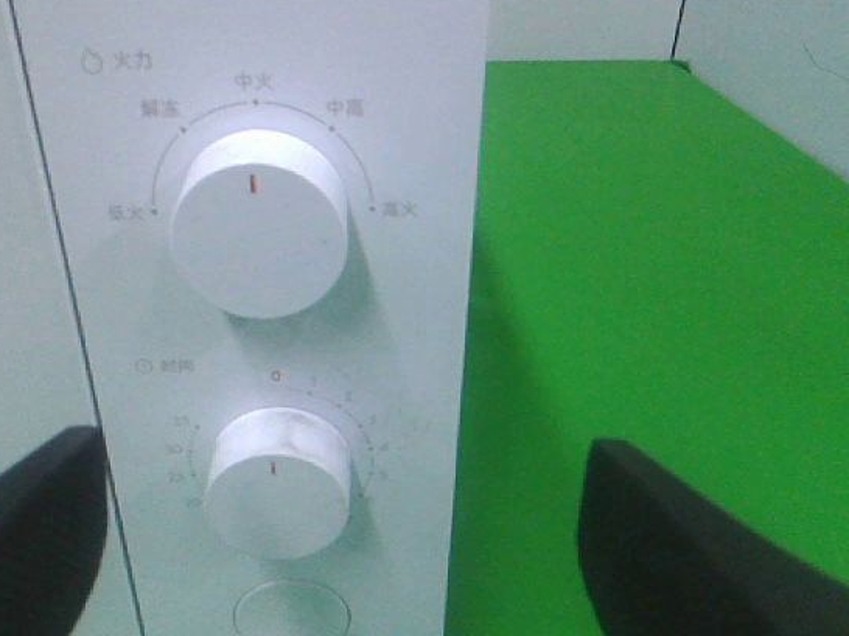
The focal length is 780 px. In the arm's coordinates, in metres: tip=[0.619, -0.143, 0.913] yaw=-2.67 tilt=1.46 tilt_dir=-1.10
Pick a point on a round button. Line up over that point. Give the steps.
Round button: at (291, 618)
Going straight down, the gripper lands: below the picture
Gap right in the picture ~ -0.016 m
Gap up in the picture ~ 0.073 m
Picture right, in the arm's axes = (cos(yaw), sin(yaw)) = (cos(-2.67), sin(-2.67)) = (-0.891, -0.454)
Picture up, in the arm's axes = (-sin(yaw), cos(yaw)) = (0.454, -0.891)
Move = gap right * picture right + gap up * picture up = -0.016 * (-0.891, -0.454) + 0.073 * (0.454, -0.891) = (0.047, -0.058) m
New position = tip + move = (0.619, -0.143) + (0.047, -0.058) = (0.666, -0.201) m
Distance to move = sqrt(0.047**2 + (-0.058)**2) = 0.075 m
Lined up before the move (within 0.02 m)? 0.075 >= 0.02, so no
